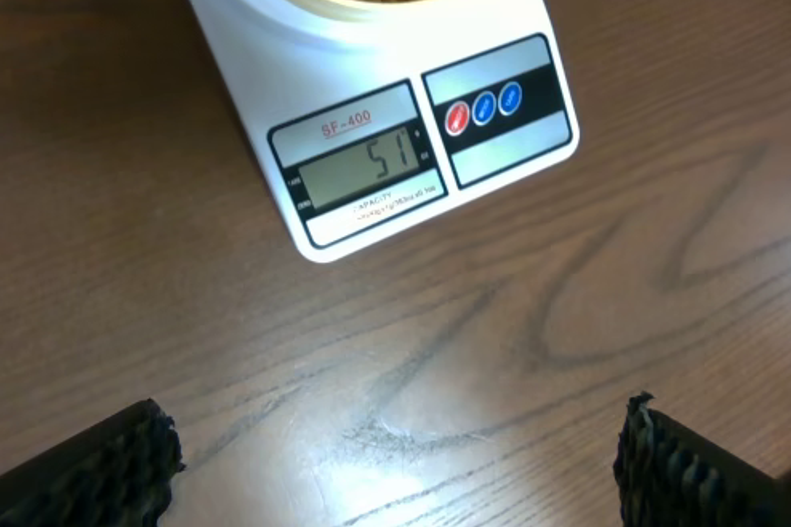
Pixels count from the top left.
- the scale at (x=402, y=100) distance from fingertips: 16.9 cm
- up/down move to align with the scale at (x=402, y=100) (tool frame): up: 3.2 cm
